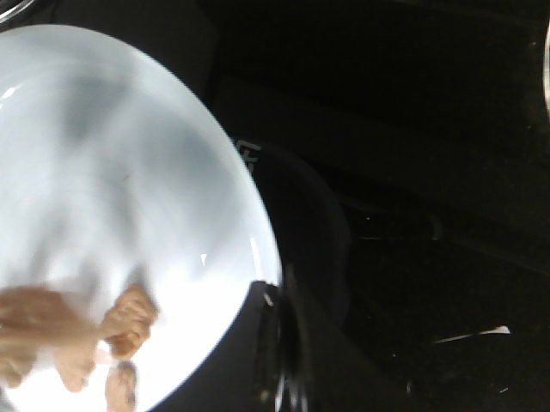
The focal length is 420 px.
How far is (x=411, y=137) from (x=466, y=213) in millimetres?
40

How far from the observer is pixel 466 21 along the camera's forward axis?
0.19 meters

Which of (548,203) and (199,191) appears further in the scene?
(548,203)

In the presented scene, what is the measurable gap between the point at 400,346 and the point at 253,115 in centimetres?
12.7

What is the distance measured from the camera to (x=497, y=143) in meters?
0.18

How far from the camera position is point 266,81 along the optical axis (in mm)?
210

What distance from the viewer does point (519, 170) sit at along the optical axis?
0.588ft

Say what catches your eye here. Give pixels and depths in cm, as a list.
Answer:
- plate (130, 215): 15.9 cm

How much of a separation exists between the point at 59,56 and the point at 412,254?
161 mm

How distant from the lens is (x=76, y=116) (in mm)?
158

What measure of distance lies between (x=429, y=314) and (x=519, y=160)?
75 mm

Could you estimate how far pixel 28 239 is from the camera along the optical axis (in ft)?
0.56

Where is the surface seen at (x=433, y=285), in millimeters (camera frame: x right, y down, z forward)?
(70, 39, 185)

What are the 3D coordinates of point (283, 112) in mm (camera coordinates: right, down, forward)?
(5, -41, 207)

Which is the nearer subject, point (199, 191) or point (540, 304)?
point (199, 191)

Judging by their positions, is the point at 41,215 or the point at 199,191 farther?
the point at 41,215

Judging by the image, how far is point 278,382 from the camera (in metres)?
0.09

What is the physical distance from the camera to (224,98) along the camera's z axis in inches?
8.46
